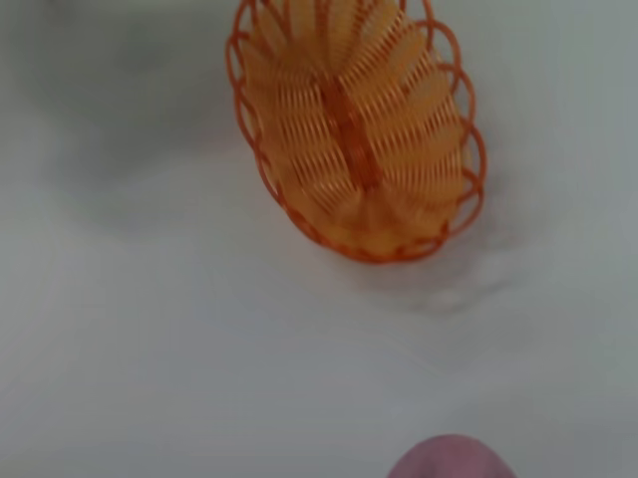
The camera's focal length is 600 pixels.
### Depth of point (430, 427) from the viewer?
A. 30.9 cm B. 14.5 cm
A

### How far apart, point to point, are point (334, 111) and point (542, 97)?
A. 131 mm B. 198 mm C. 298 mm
A

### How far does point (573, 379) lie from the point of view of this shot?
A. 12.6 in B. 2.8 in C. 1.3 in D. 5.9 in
A

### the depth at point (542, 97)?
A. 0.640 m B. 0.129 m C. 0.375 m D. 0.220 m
C

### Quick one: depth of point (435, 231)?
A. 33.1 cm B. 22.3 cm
A

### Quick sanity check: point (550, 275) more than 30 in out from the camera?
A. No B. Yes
A

